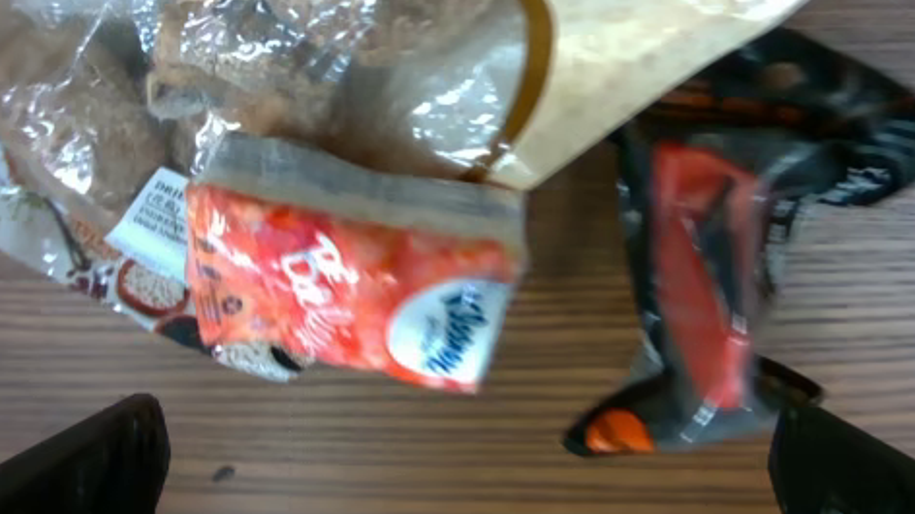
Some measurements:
**The red-and-white packet — how far ahead of the fingertips along the approach axis? Give it in cm. No need to be exact. Number only.**
3

**Would you say the red-and-white packet is left or right of the gripper?**
left

